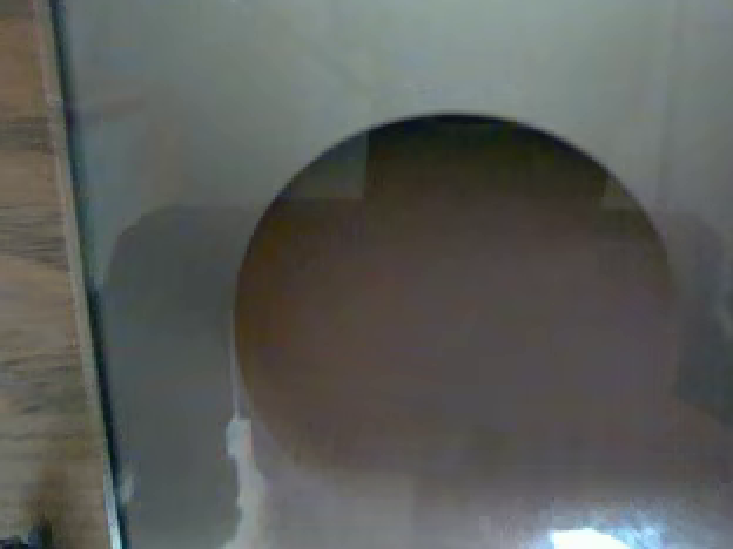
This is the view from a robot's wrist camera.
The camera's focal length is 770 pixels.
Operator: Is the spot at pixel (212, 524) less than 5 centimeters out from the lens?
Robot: no
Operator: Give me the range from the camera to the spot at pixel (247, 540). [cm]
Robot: The depth is 9.5 centimeters.
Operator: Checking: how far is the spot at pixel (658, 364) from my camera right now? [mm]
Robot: Depth: 84 millimeters.
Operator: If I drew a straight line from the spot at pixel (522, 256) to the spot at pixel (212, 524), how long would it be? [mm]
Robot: Somewhere around 50 millimeters.
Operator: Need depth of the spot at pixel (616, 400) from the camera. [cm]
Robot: Roughly 8.5 centimeters from the viewpoint.
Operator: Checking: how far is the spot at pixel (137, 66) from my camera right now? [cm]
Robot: I'd estimate 8.0 centimeters.
